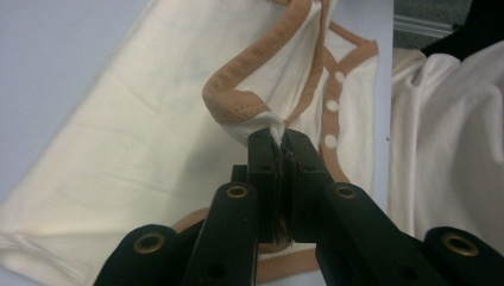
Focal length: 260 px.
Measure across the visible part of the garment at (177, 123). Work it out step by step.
Real size: about 25.5 cm
Endpoints: (28, 174), (375, 56)
Apparent size = sqrt((375 - 28)^2 + (174 - 56)^2) = 367 px
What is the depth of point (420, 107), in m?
0.209
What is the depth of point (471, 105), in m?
0.178
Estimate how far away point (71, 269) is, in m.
0.137
